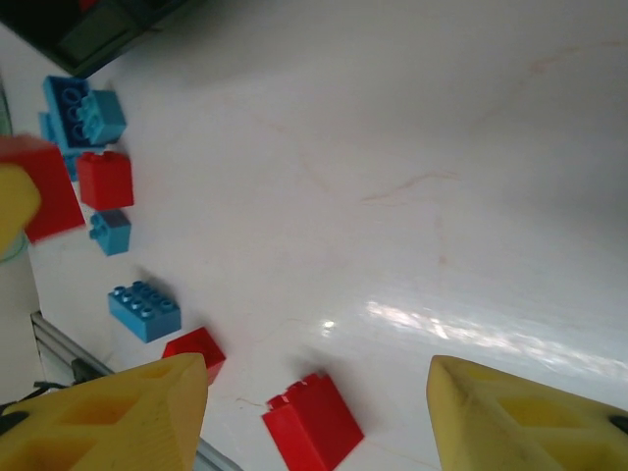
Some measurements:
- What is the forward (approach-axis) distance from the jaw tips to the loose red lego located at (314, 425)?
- That'd be 6.1 cm.
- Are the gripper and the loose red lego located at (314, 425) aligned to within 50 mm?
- No
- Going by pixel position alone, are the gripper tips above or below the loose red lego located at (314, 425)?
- In the shot, the gripper tips are above the loose red lego located at (314, 425).
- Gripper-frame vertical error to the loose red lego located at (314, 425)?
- The gripper should go 10.0 cm down.
